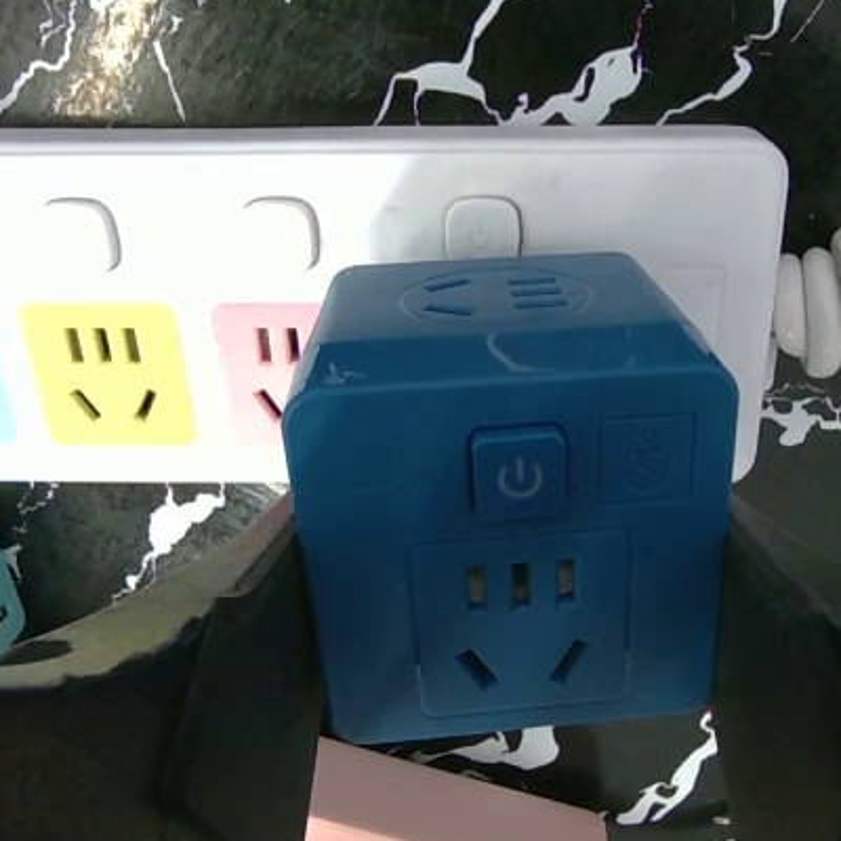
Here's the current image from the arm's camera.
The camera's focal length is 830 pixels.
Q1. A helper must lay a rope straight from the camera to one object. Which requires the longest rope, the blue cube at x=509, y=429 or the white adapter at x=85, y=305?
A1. the white adapter

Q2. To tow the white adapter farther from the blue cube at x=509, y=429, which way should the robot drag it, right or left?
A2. left

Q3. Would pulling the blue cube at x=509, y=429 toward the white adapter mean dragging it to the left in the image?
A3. yes

